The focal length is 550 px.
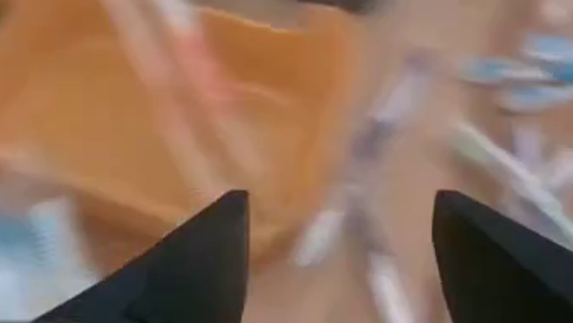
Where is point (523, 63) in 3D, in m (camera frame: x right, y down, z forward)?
(0.173, -0.072, 0.387)

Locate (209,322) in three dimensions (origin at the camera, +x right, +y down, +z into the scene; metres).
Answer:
(-0.010, 0.021, 0.075)

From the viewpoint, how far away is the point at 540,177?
0.335 meters

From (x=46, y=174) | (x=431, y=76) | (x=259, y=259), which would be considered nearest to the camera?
(x=46, y=174)

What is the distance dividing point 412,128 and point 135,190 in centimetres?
17.6

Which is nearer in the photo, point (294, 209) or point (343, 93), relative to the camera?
point (294, 209)

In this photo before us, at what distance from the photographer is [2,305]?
0.702ft

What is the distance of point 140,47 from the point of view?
30.7 cm

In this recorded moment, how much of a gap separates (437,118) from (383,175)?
60mm

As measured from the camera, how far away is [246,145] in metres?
0.320

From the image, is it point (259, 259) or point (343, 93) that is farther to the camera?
point (259, 259)

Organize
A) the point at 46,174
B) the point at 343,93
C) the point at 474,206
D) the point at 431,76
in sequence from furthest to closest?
1. the point at 431,76
2. the point at 343,93
3. the point at 46,174
4. the point at 474,206

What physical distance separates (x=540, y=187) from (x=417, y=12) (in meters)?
0.160

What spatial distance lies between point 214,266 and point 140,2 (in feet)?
0.867

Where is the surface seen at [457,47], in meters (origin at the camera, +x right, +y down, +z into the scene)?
(0.126, -0.083, 0.390)

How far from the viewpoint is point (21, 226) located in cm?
22.7

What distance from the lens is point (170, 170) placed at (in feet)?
1.036

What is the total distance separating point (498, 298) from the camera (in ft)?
0.265

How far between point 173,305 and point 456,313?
5.5 cm

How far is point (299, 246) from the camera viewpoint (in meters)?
0.308

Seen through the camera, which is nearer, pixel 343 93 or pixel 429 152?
pixel 343 93

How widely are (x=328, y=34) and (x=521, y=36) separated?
0.188 m

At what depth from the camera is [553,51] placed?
39.6 cm
